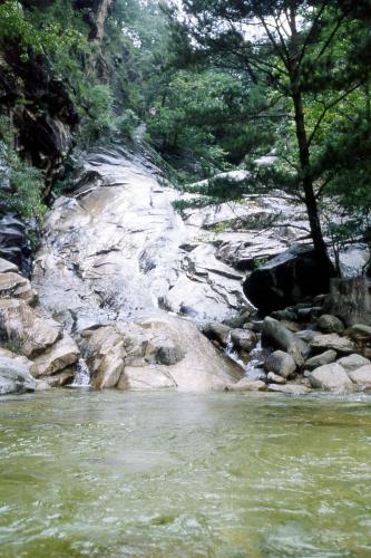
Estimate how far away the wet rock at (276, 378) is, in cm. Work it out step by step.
Edges: (266, 373), (286, 383)
Physical size ≈ 37.2 cm
Size in pixels = √((286 - 266)² + (383 - 373)²) = 22 px
Focal length ≈ 450 px
Depth = focal length × physical size / size in pixels = 450 × 37.2 / 22 = 760.9 cm
